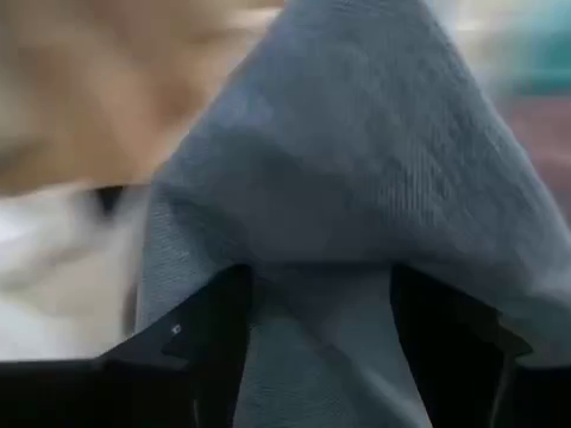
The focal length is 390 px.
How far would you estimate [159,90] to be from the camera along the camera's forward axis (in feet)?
0.948

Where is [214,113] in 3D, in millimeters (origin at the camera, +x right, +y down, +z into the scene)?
(-17, -25, 95)

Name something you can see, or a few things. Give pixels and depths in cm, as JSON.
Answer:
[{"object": "grey-blue garment", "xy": [344, 178], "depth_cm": 9.2}]

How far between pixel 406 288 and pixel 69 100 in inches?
11.90

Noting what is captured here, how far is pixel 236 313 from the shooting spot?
0.086m

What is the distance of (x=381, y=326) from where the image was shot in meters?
0.109

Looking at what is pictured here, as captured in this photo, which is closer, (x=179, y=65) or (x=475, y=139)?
(x=475, y=139)

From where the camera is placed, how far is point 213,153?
95 millimetres

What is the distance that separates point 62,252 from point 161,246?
7.4 cm

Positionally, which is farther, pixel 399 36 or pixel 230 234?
pixel 230 234

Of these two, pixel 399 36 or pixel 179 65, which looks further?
pixel 179 65

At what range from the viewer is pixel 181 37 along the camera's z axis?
0.973ft

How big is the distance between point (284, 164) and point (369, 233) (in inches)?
1.09

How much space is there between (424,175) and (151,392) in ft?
0.231

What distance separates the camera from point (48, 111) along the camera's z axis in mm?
299

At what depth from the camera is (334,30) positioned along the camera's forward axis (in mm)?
85

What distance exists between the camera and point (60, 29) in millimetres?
314

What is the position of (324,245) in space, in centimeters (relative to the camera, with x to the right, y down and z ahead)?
(1.0, 0.8, 10.3)
